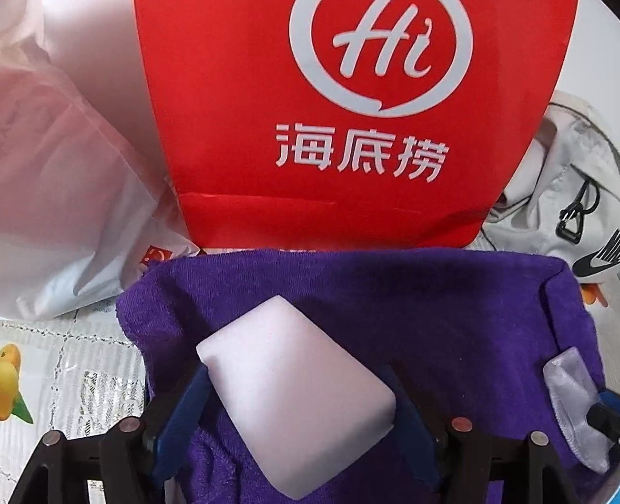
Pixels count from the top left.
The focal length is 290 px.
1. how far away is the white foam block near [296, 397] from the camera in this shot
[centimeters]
The camera is 9.3cm from the white foam block near [296, 397].
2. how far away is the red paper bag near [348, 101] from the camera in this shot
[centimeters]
The camera is 12.9cm from the red paper bag near [348, 101].
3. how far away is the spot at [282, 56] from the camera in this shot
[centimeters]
The camera is 11.0cm from the spot at [282, 56].
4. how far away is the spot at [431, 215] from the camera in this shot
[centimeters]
The camera is 18.7cm from the spot at [431, 215].
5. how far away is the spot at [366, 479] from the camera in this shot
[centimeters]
The camera is 12.0cm from the spot at [366, 479].
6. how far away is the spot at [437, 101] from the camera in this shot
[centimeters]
The camera is 12.6cm from the spot at [437, 101].
